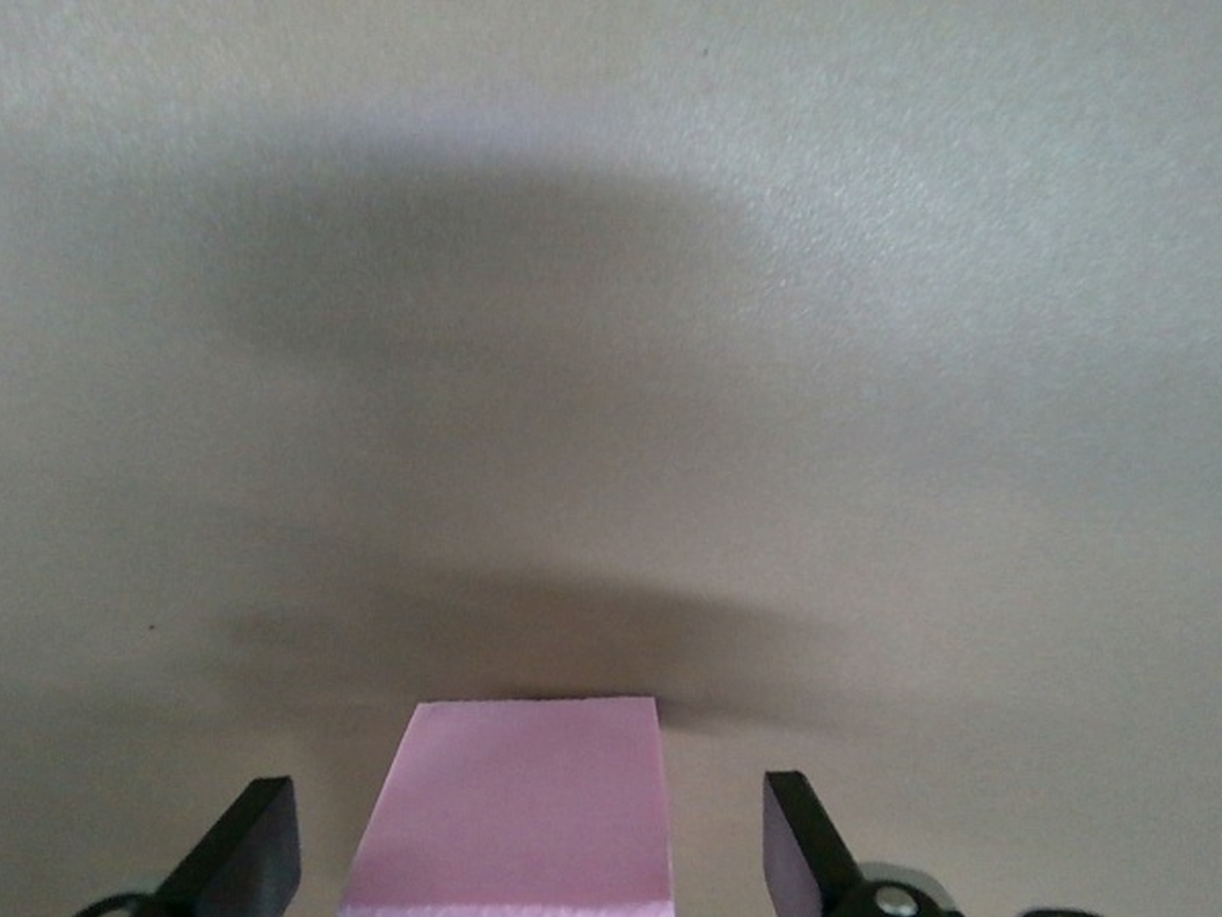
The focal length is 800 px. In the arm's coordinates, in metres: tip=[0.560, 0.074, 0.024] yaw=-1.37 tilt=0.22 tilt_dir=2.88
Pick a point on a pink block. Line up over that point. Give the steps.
Pink block: at (521, 842)
Going straight down, the gripper lands at: (533, 784)
Gap right in the picture ≈ 0.002 m
Gap up in the picture ≈ 0.006 m (measured parallel to the ground, though from here the point appears below the landing spot)
Picture right, in the arm's axes = (cos(yaw), sin(yaw)) = (cos(-1.37), sin(-1.37)) = (0.199, -0.980)
Picture up, in the arm's axes = (-sin(yaw), cos(yaw)) = (0.980, 0.199)
Move = gap right × picture right + gap up × picture up = 0.002 × (0.199, -0.980) + 0.006 × (0.980, 0.199) = (0.006, -0.001) m
Goal = tip + move = (0.560, 0.074) + (0.006, -0.001) = (0.566, 0.073) m
Length of the move = √(0.006² + (-0.001)²) = 0.006 m
Lined up before moving (within 0.02 m)? 0.006 < 0.02, so yes
